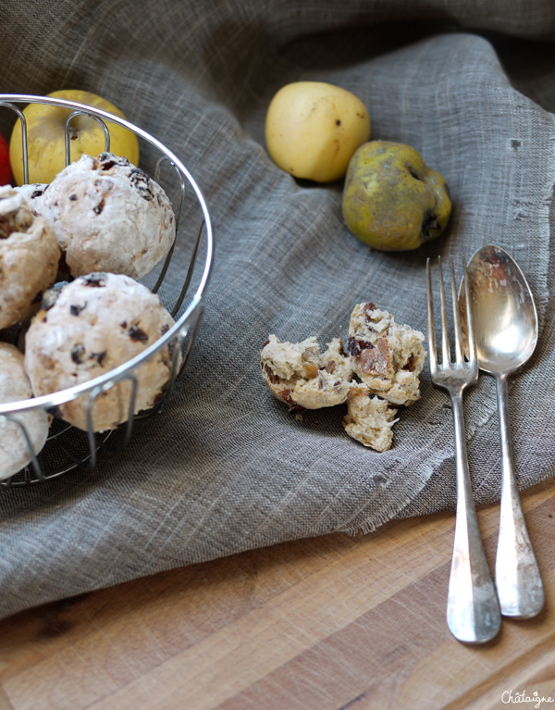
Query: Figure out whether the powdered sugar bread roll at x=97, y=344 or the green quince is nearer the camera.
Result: The powdered sugar bread roll.
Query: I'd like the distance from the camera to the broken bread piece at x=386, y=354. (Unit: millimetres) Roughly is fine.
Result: About 511 mm.
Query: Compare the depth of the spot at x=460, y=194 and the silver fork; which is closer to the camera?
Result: The silver fork.
